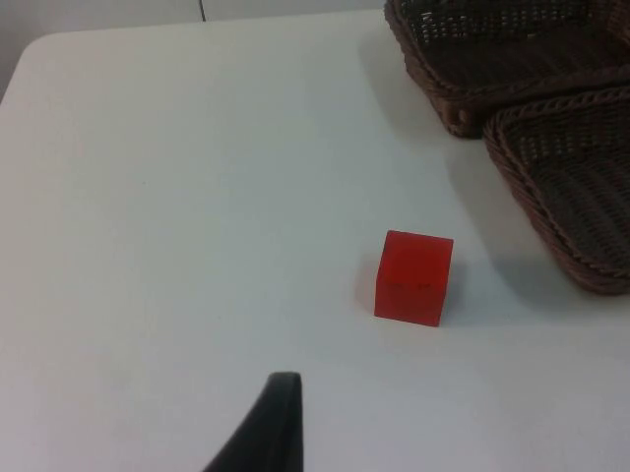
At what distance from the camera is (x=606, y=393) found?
414 millimetres

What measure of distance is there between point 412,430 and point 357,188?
0.756 ft

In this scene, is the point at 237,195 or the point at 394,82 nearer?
the point at 237,195

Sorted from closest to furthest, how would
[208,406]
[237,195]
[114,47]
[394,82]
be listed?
[208,406] → [237,195] → [394,82] → [114,47]

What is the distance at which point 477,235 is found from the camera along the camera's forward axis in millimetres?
509

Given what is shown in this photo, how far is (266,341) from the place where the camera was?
0.451m

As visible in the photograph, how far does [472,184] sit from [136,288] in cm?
30.5

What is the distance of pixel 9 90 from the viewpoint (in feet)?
2.189

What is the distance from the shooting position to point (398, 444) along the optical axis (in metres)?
0.398

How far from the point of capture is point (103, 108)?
64.0 centimetres

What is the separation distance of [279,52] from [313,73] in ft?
0.190

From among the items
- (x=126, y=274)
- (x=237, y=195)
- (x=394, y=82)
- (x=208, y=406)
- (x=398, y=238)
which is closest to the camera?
(x=208, y=406)

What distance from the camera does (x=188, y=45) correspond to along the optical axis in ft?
2.335

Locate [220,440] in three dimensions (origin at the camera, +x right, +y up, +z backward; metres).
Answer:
(-0.066, -0.129, -0.405)

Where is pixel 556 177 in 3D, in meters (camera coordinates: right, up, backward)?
(0.206, 0.061, -0.527)

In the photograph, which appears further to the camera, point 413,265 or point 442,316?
point 442,316

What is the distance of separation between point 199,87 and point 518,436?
0.473 m

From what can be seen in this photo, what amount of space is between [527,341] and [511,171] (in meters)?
0.130

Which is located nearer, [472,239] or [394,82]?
[472,239]

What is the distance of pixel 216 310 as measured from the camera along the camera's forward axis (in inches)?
18.56

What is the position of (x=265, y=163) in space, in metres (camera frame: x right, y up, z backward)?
(-0.051, 0.080, -0.577)

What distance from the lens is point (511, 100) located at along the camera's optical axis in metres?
0.517

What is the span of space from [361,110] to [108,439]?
39.0 cm
